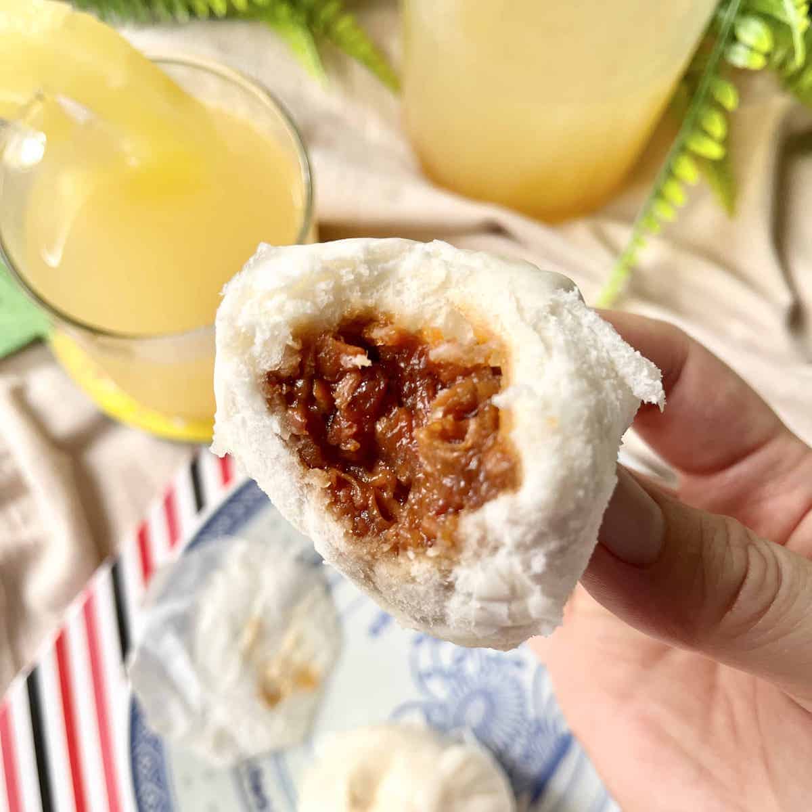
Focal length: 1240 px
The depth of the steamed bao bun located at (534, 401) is 0.163 m.
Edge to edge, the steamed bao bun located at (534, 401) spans 0.062 m.
